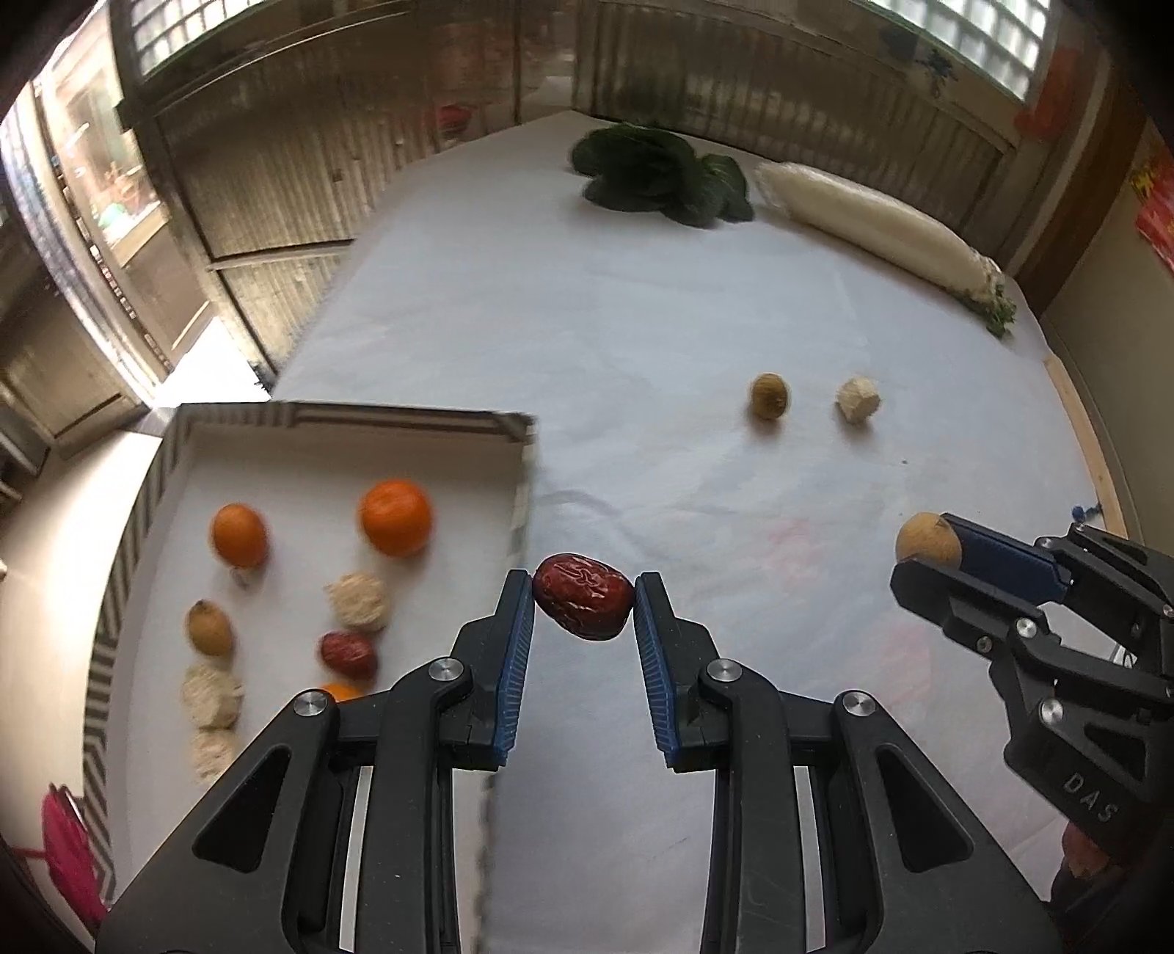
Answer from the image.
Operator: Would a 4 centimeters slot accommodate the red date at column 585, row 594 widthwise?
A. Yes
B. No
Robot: A
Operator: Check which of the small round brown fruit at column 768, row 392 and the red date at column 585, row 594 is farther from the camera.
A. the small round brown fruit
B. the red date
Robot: A
